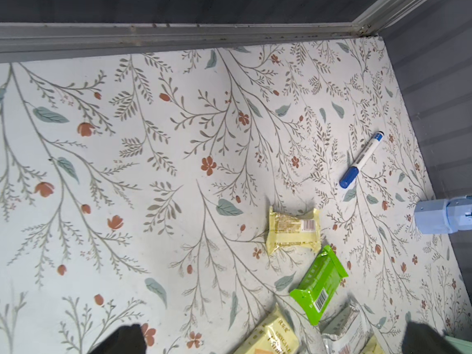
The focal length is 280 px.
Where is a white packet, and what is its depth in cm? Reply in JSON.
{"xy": [348, 331], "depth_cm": 35.5}
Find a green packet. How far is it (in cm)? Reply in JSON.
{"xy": [315, 290], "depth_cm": 34.4}
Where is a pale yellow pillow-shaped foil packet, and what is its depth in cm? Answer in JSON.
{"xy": [265, 352], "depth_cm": 29.2}
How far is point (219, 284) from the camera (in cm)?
29.4
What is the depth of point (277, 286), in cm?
33.5
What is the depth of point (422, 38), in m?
0.563
